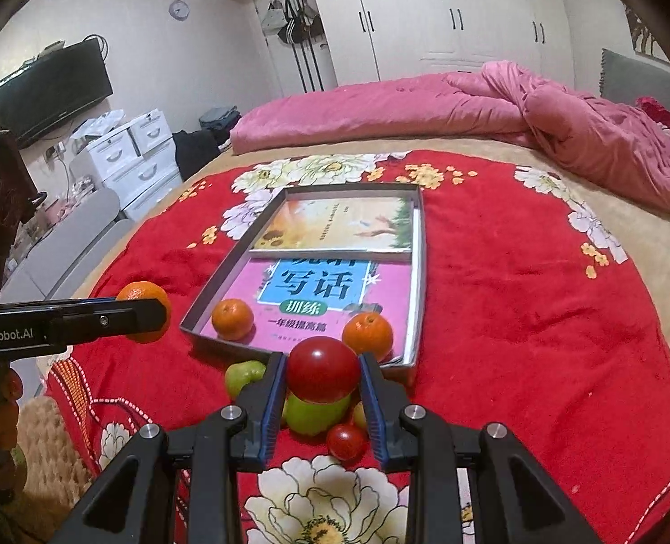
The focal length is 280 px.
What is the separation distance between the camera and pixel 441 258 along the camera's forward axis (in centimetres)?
29.4

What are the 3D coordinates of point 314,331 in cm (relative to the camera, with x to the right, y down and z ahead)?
(-1.8, 5.5, 25.2)

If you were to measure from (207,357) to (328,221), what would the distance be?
236 mm

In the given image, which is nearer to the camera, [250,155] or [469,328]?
[469,328]

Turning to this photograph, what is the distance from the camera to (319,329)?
0.253 meters

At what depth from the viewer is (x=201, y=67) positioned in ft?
5.878

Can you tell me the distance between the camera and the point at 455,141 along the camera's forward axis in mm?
610

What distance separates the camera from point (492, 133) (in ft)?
1.998

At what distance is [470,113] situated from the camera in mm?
585

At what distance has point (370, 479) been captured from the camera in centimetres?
15.0

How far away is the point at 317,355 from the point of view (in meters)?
0.104

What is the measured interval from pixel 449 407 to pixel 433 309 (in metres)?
0.097

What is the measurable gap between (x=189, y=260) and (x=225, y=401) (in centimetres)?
24.3

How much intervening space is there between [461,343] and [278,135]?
0.769 m

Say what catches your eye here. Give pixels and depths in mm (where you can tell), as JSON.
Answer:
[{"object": "television", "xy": [53, 95]}, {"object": "small tomato", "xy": [346, 442], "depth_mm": 164}, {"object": "red tomato", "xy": [323, 368], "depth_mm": 101}]

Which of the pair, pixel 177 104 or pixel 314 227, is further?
pixel 177 104

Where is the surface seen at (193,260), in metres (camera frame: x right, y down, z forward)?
(-0.209, -0.019, 0.371)

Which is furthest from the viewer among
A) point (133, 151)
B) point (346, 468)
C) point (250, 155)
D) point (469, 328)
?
point (133, 151)
